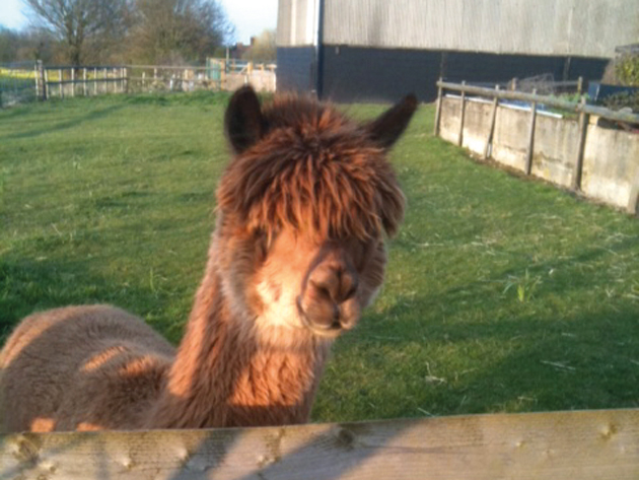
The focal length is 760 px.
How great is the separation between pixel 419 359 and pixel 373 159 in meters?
3.75

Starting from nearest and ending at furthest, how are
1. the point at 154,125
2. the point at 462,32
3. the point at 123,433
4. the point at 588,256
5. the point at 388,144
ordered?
1. the point at 123,433
2. the point at 388,144
3. the point at 588,256
4. the point at 154,125
5. the point at 462,32

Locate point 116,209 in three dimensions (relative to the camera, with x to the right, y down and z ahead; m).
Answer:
(-3.15, -0.47, 11.72)

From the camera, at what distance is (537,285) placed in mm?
8336

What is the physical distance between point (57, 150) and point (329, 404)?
1535 cm

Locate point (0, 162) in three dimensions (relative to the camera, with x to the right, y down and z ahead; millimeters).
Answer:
(-7163, -1731, 16984)

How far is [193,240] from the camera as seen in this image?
9.92 meters

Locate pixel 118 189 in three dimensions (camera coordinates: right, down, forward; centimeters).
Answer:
(-360, -91, 1354)

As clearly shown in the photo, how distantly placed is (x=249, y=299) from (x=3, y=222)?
29.2ft

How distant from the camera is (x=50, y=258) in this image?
8.79m

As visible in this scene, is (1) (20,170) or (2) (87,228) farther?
(1) (20,170)

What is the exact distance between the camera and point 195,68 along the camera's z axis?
5091cm

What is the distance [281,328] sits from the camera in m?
2.92

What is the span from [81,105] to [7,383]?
111ft

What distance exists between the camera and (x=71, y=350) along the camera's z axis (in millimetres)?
4387

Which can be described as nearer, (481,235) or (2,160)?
(481,235)

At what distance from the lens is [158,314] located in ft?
23.6

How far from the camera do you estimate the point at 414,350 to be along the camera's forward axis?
660 cm

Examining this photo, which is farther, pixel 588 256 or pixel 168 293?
pixel 588 256

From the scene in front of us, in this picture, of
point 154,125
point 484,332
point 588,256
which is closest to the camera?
point 484,332

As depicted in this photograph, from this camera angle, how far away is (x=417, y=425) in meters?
2.54

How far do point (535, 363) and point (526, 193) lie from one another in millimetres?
8136

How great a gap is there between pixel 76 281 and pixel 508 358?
4.46m
